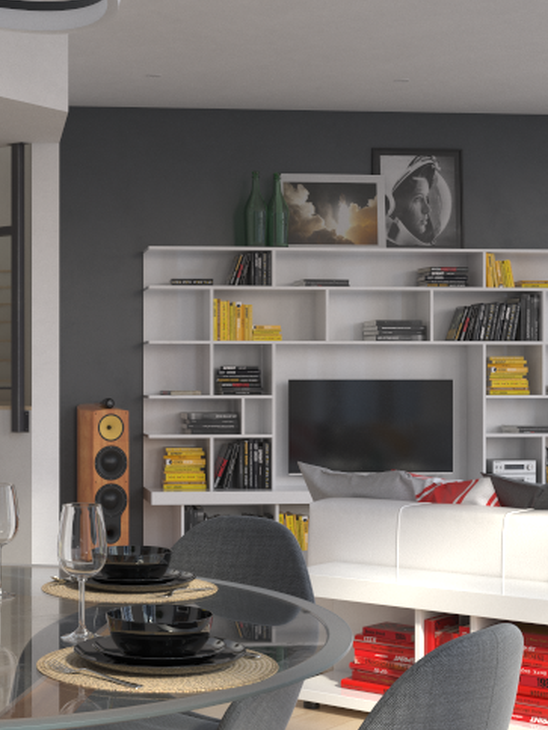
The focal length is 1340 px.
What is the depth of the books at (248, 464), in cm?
871.6
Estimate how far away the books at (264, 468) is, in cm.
872.0
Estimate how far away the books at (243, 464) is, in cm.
871.0
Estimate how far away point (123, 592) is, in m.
2.734
